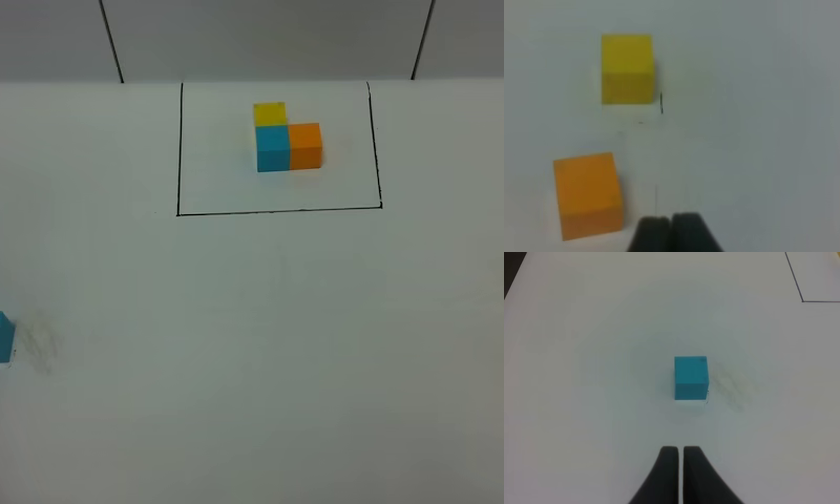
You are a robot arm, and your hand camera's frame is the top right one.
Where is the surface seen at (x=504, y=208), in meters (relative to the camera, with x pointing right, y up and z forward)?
(-0.115, -0.057, 0.381)

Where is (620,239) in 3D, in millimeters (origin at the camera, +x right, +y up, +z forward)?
(-35, -77, 378)

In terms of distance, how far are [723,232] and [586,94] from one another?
6.10 inches

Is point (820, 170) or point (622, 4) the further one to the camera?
point (622, 4)

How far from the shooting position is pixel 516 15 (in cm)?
49.1

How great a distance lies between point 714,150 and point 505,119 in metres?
0.163

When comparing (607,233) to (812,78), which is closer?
(607,233)

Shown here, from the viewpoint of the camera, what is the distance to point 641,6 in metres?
0.516

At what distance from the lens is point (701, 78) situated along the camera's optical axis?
1.551 feet

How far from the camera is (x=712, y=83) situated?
18.54 inches

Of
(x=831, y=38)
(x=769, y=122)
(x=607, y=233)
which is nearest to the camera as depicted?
(x=607, y=233)

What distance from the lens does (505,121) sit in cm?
42.3

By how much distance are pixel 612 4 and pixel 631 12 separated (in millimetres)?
20

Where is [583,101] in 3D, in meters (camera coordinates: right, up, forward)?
(-0.071, 0.020, 0.444)

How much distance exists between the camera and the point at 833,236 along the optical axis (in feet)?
1.313

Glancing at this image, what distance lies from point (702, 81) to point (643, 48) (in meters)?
0.064

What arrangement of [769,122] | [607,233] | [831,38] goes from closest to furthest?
[607,233]
[769,122]
[831,38]

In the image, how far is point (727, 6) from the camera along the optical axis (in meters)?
0.531

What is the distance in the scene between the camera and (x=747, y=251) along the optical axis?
15.17 inches

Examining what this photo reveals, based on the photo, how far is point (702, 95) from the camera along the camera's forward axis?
462mm

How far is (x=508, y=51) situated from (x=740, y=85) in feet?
0.649

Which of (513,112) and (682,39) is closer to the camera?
(513,112)

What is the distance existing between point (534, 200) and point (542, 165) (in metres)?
0.028
